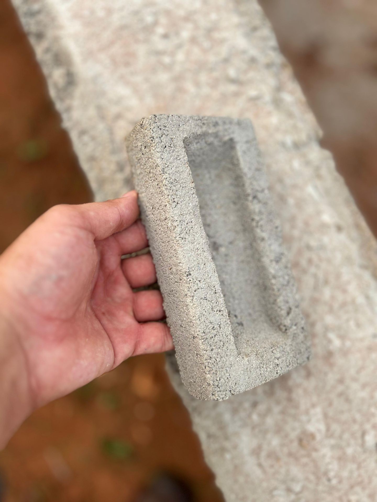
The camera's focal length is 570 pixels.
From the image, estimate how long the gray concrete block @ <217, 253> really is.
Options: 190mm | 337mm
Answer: 190mm
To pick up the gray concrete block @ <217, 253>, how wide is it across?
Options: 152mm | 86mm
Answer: 86mm
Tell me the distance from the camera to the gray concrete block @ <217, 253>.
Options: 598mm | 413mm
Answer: 413mm
